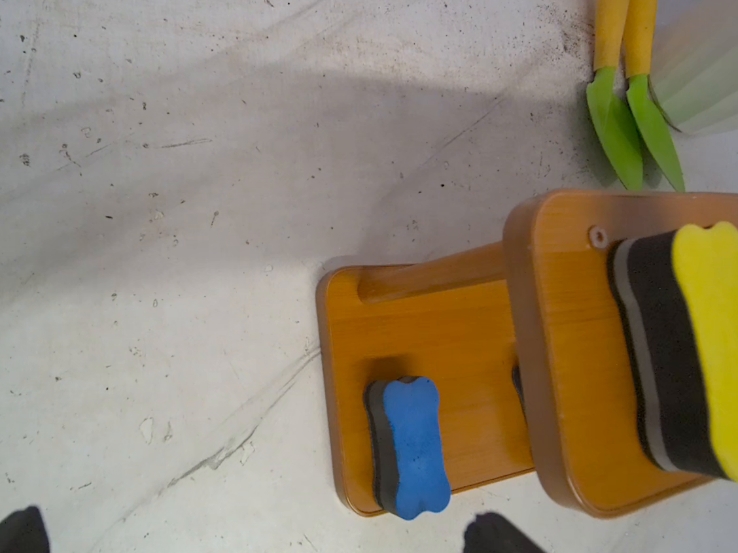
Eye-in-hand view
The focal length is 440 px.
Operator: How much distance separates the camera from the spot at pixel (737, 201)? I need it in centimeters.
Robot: Its depth is about 22.0 cm.
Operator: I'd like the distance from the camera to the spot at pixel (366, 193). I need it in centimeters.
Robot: It's roughly 30.3 cm from the lens.
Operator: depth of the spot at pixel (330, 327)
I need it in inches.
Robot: Around 10.3 in.
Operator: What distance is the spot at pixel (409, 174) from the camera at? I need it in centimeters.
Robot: That's 32.5 cm.
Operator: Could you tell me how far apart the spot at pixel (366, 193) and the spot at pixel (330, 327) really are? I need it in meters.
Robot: Straight line: 0.092 m.
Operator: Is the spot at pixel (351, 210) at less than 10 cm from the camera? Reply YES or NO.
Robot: NO.
